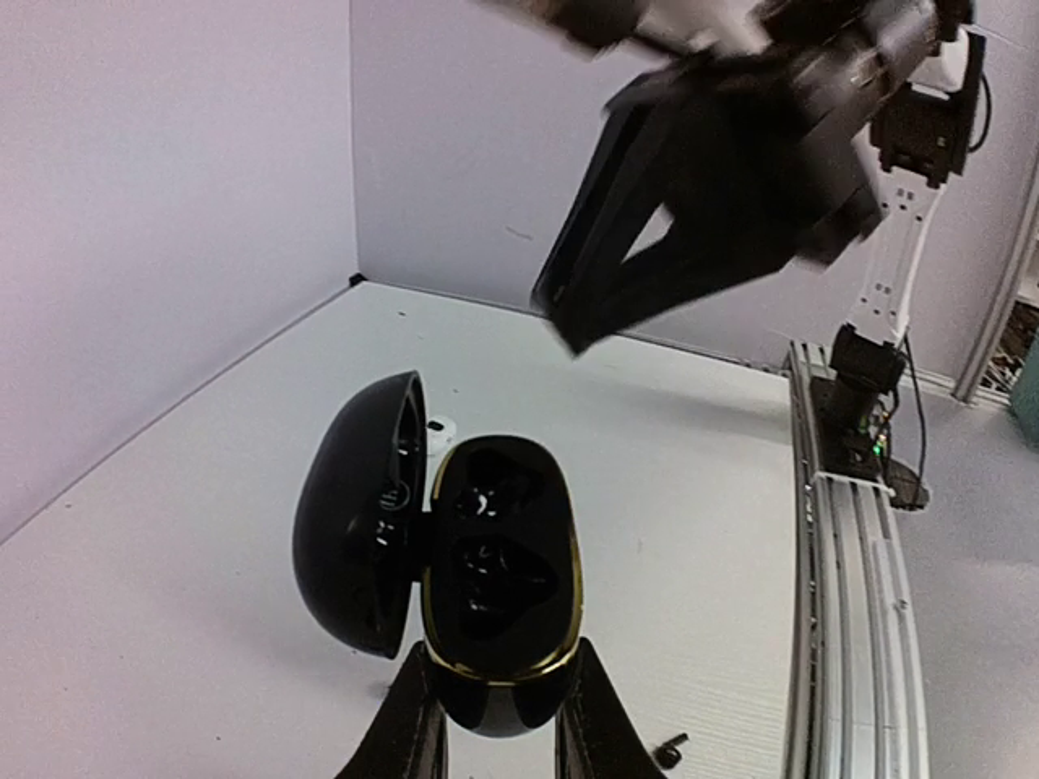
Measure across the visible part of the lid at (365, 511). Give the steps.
True span ≈ 1.9 cm
Opposite edges: (299, 505), (417, 516)
Apparent span = √((417 − 299)² + (516 − 505)²) = 119 px
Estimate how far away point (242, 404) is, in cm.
61.4
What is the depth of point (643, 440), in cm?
58.9
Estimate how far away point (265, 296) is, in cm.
75.5
